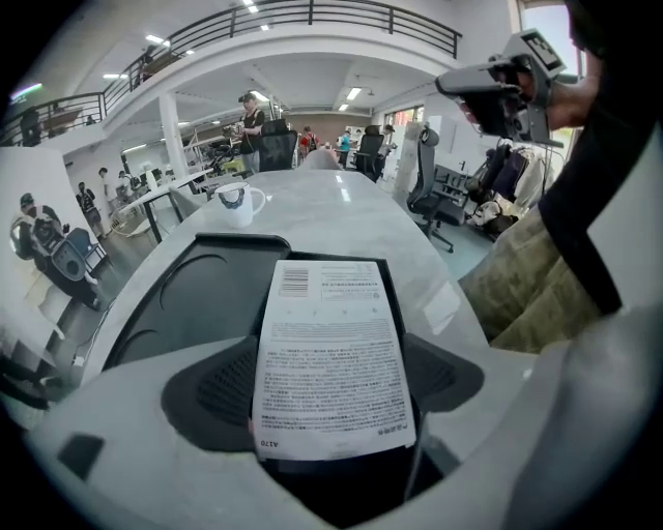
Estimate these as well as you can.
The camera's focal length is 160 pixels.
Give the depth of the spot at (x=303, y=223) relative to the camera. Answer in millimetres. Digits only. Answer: 364
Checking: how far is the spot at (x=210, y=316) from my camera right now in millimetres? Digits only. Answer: 113
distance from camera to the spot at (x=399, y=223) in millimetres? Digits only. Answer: 385
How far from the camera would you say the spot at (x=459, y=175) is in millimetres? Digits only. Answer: 1942
